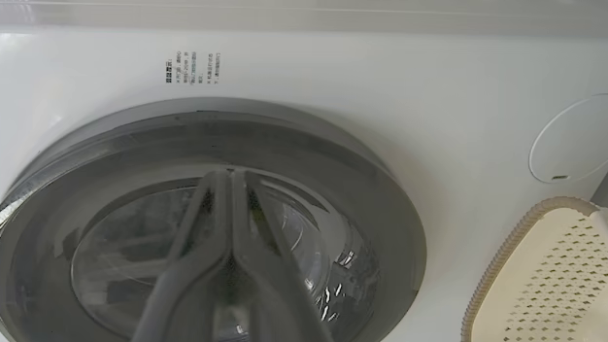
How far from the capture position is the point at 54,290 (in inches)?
19.30

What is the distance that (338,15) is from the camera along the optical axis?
0.405 meters

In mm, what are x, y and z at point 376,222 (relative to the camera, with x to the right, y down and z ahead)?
(64, 47, 468)

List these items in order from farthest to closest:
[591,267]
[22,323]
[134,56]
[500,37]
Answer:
1. [591,267]
2. [22,323]
3. [500,37]
4. [134,56]

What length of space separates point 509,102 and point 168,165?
12.30 inches

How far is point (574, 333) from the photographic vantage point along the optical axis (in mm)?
617

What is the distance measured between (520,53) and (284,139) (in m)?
0.217

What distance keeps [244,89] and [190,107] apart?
4.8 centimetres

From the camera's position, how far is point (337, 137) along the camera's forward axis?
1.347 feet

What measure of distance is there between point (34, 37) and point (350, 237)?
1.134 feet

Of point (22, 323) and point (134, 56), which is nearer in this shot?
point (134, 56)

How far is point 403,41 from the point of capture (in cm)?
39.7

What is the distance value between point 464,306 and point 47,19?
1.942 ft

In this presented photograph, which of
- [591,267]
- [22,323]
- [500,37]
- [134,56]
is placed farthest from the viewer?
[591,267]

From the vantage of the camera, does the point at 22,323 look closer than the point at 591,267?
Yes

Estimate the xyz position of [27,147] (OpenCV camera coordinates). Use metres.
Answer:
(-0.244, -0.018, 0.385)

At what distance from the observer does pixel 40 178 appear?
0.370 metres

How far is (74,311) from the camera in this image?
52.6cm

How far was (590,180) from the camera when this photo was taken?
553 millimetres

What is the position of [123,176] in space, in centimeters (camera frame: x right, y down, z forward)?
(-15.6, 0.6, 39.6)

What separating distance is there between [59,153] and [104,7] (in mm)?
128

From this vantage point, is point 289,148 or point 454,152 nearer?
point 289,148

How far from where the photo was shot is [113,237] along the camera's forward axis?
0.487 meters
